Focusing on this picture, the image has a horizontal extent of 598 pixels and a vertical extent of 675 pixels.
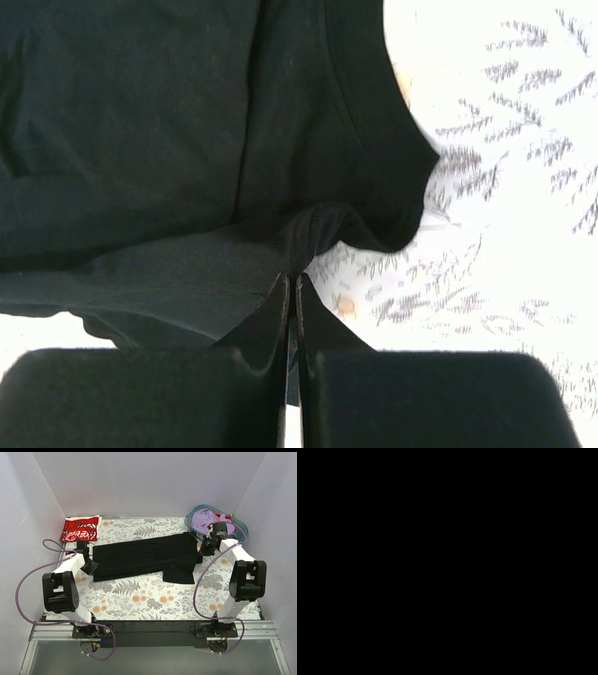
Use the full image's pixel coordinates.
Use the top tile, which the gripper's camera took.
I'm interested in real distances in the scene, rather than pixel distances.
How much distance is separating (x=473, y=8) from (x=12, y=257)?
336 mm

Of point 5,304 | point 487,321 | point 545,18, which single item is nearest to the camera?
point 545,18

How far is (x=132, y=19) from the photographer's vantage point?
21.4 centimetres

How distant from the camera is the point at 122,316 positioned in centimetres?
26.8

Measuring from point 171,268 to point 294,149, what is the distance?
0.095 meters

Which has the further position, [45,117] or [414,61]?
[45,117]

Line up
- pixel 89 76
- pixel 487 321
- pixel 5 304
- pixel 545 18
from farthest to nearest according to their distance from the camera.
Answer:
pixel 5 304 → pixel 89 76 → pixel 487 321 → pixel 545 18

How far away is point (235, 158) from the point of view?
224 millimetres

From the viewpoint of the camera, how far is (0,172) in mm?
271

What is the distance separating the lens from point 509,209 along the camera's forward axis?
0.189 m

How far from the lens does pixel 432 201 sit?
0.657ft

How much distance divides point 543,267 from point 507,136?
69 mm

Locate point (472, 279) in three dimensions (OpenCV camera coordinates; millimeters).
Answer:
(93, 29, 207)

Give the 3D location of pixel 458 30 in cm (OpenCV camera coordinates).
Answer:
(7.0, -8.5, 17.1)

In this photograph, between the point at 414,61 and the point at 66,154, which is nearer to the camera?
the point at 414,61

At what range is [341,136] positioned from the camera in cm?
20.1

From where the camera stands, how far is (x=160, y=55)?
0.218m

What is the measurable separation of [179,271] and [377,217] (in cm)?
11.3

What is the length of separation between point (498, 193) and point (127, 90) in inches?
8.38

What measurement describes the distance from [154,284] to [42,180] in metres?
0.123

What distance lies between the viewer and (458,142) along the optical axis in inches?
7.34

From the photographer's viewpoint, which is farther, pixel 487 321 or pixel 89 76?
pixel 89 76

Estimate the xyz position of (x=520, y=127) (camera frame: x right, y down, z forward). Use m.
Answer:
(0.100, -0.044, 0.176)
